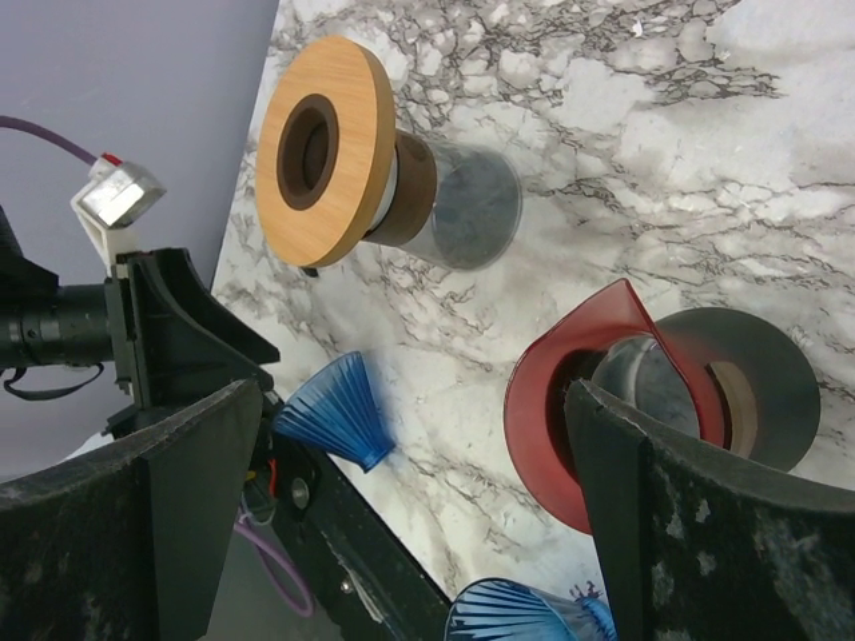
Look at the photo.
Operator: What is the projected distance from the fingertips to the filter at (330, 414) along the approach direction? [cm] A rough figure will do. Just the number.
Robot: 13
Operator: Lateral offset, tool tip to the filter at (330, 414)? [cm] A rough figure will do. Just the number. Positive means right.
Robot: -7
